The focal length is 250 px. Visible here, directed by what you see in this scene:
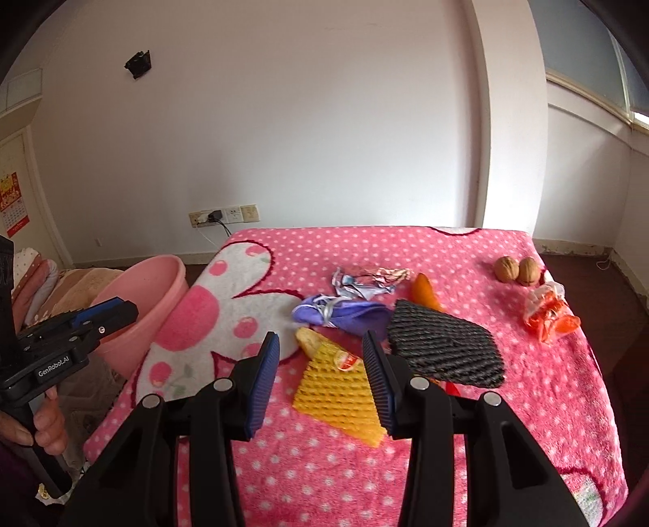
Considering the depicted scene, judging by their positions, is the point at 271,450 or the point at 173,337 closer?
the point at 271,450

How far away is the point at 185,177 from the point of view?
106.0cm

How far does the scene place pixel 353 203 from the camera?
3.334 ft

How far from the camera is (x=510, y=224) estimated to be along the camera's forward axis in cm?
78.5

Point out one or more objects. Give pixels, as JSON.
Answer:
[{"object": "yellow foam net", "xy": [338, 395]}]

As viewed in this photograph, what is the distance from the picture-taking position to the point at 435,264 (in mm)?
305

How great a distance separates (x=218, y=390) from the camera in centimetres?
7.1

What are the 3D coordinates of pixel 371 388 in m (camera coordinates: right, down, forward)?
(0.021, 0.048, 0.096)

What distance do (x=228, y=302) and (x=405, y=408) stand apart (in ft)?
0.916

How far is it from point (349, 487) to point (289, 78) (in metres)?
1.083

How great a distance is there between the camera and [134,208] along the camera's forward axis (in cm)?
123.3

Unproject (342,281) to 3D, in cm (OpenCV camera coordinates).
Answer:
(2.3, 0.7, 29.7)

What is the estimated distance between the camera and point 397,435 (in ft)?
0.214

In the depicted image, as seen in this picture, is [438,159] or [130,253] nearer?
[438,159]

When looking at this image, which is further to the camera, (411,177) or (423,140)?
(411,177)

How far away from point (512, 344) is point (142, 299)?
58.3 centimetres

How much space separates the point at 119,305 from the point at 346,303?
0.200 m

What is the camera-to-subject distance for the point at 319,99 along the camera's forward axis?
0.768 m
